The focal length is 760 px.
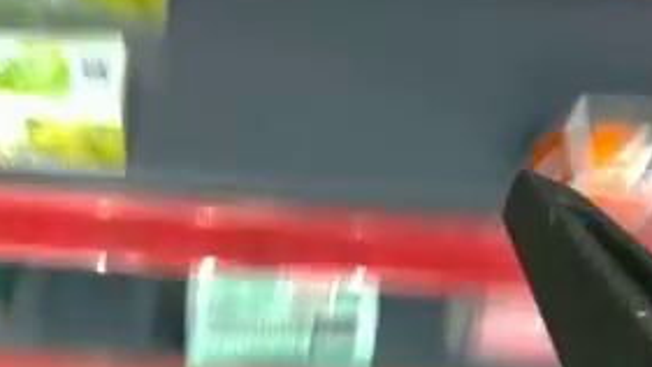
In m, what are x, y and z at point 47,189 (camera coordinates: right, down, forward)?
(-0.120, 0.002, 0.316)

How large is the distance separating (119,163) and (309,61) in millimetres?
104

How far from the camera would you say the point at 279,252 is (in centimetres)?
34.7

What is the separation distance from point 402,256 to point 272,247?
0.195ft

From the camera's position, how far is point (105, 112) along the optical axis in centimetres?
28.5

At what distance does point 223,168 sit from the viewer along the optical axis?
334 mm

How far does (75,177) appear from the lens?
1.048 ft

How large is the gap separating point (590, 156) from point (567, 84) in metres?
0.066

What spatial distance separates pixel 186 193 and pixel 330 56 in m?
0.096

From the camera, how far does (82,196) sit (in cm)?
31.9

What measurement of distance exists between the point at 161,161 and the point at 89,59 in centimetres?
5.7

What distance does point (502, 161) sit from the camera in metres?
0.364

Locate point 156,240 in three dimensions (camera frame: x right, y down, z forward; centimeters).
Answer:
(-7.5, 2.6, 33.3)

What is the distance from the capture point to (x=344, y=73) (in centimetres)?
36.6

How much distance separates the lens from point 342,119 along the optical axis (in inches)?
14.01

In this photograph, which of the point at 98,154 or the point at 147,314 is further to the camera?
the point at 147,314

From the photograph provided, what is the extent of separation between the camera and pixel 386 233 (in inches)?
13.77

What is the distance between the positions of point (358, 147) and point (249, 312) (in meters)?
0.341

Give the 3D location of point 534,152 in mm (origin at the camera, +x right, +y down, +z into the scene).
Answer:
(89, -13, 366)
